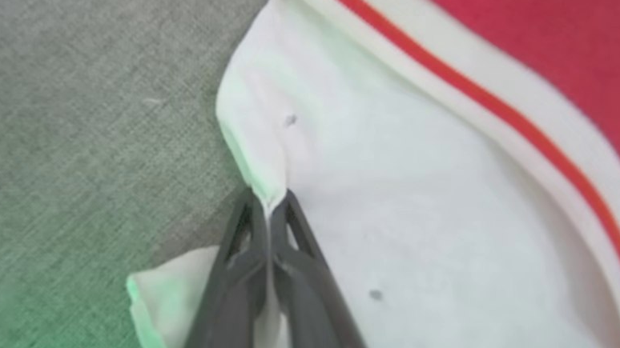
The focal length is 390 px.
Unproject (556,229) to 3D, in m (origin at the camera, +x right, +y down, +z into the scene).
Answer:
(0.059, 0.013, 0.102)

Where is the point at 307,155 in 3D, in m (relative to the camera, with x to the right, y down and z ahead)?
(-0.001, -0.004, 0.094)

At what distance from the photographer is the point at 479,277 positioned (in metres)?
0.099

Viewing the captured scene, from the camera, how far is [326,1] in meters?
0.095

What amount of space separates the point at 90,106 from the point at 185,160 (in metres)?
0.026

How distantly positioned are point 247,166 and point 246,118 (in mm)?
11

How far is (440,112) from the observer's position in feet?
0.328

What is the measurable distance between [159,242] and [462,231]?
0.234 feet

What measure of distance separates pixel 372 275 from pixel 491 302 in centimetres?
2.9

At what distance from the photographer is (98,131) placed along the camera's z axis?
0.089 m

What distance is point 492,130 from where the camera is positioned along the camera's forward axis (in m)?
0.100

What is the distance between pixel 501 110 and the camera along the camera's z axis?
3.88 inches

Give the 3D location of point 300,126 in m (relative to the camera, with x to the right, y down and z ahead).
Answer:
(-0.002, -0.011, 0.094)

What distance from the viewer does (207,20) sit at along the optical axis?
0.313 ft

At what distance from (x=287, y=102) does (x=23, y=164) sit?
64 mm

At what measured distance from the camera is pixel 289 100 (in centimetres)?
9.4

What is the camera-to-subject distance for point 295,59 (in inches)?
3.74
